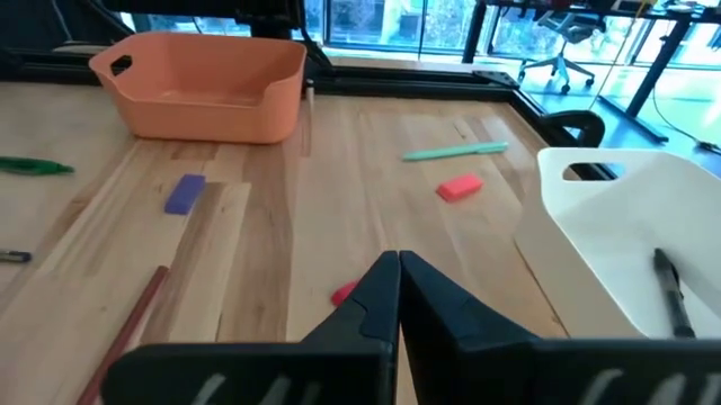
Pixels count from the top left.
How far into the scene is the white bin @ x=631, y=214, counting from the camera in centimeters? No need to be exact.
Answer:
33 cm
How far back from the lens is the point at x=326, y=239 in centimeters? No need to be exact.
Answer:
30 cm
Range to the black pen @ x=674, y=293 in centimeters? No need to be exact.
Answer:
27 cm
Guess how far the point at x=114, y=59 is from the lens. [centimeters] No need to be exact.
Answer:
37 cm
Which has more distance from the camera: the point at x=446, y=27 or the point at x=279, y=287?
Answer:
the point at x=446, y=27
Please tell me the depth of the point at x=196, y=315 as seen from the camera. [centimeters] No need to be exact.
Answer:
24 cm
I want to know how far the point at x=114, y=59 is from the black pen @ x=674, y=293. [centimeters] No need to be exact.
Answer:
55 cm
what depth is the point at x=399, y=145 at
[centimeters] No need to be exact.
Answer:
44 cm
